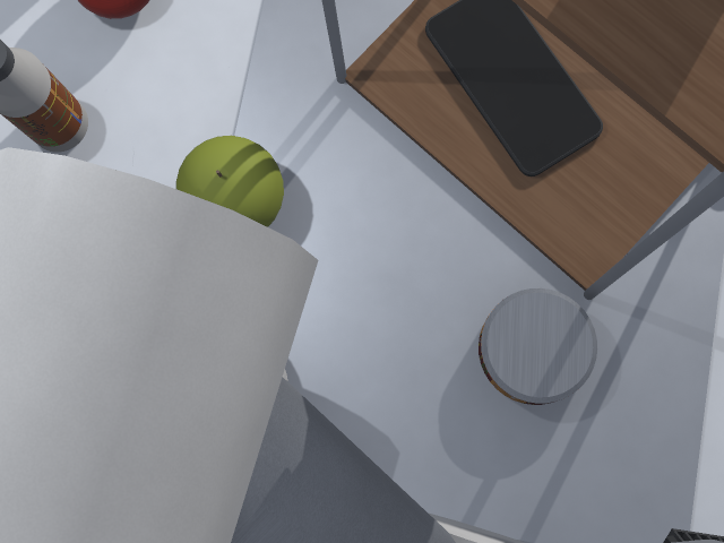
The phone at [514, 82] is how far from the camera in m? Digits only.
0.742

How far away from the viewer does the can at [537, 346] sit in m? Digits only.
0.684

Depth reading at the point at [686, 41] in m? Digits only.
0.414

distance camera the point at [296, 477]
Give it in m. Digits only.
0.300

